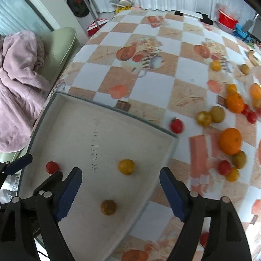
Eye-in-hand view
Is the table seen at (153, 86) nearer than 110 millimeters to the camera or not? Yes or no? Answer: no
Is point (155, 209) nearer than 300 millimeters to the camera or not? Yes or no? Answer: yes
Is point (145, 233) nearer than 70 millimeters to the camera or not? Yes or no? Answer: no
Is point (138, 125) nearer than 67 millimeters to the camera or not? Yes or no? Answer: no
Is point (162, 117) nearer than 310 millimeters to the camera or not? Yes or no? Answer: yes
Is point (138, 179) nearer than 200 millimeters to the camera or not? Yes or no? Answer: yes
